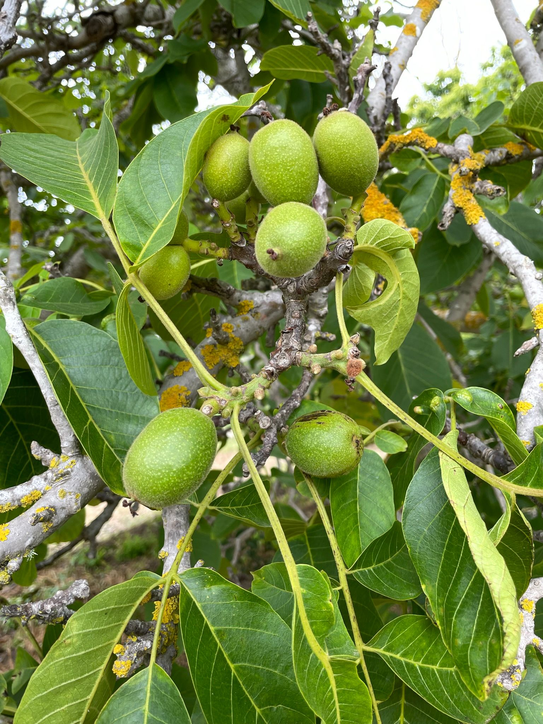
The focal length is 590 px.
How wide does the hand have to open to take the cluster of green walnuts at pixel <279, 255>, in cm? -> 12 cm
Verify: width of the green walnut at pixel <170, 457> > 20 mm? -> Yes
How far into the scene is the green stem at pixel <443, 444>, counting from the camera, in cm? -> 26 cm
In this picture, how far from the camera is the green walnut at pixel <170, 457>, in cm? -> 24 cm
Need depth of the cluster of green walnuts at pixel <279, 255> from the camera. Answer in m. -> 0.25 m
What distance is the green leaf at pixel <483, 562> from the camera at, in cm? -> 22 cm
